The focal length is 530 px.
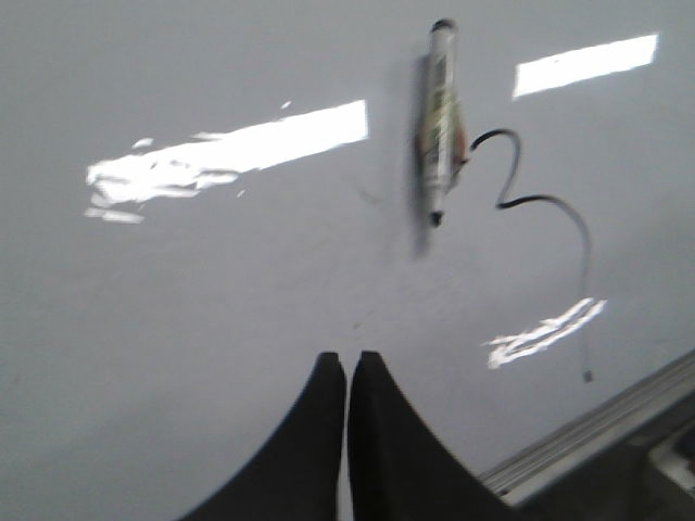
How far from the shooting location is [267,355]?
231 millimetres

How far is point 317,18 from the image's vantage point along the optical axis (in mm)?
299

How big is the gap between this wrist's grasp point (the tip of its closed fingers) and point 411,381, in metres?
0.139

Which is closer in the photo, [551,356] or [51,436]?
[51,436]

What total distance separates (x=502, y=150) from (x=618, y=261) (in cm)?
9.1

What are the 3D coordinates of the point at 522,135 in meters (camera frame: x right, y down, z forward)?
(0.103, -0.061, 0.318)

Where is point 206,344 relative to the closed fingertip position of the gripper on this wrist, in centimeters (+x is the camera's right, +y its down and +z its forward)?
(-5.9, 1.1, 10.8)

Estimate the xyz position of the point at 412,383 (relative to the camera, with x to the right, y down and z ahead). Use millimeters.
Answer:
(30, 67, 247)

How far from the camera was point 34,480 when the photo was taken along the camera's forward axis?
0.189 metres

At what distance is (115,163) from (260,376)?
113 millimetres

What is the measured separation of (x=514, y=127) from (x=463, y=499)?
0.931 feet

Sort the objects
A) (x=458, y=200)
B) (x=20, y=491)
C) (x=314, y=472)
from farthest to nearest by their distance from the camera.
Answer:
(x=458, y=200), (x=20, y=491), (x=314, y=472)

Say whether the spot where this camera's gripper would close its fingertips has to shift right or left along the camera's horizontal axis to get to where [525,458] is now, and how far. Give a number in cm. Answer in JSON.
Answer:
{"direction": "right", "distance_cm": 8.3}

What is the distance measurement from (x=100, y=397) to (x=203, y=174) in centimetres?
10.4

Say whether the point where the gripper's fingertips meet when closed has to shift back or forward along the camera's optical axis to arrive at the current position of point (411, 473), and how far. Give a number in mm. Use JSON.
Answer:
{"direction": "back", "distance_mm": 45}

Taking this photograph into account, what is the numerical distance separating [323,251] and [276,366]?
5.8cm

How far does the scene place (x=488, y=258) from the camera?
0.926 ft

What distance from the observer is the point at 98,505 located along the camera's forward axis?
0.193 meters

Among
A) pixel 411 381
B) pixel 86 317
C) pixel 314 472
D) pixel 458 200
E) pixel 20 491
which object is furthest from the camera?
pixel 458 200

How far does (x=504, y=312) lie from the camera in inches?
10.82

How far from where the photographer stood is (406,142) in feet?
0.957

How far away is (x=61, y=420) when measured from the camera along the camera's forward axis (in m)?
0.199

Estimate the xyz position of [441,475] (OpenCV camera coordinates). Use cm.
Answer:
(1.2, 3.1, 7.1)

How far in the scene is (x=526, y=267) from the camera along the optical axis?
288 mm

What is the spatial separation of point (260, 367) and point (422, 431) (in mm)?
156

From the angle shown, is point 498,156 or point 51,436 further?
point 498,156

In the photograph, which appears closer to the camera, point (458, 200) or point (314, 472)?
point (314, 472)
